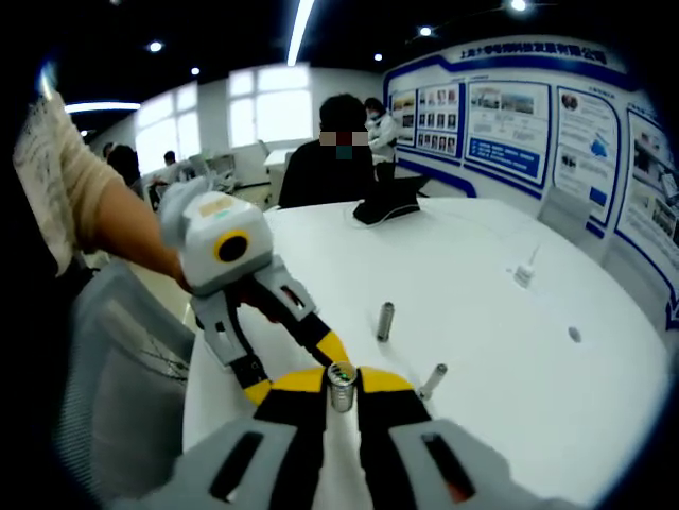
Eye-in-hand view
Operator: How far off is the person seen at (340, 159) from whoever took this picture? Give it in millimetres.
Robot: 908 millimetres
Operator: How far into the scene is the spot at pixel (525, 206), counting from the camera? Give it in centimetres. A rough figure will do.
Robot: 163 centimetres
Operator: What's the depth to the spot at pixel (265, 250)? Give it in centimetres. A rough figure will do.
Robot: 17 centimetres
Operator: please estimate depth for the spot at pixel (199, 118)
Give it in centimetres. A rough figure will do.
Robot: 316 centimetres
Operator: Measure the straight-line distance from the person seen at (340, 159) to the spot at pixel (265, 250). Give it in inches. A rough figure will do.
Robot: 34 inches
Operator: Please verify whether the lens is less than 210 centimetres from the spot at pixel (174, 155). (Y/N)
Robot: N
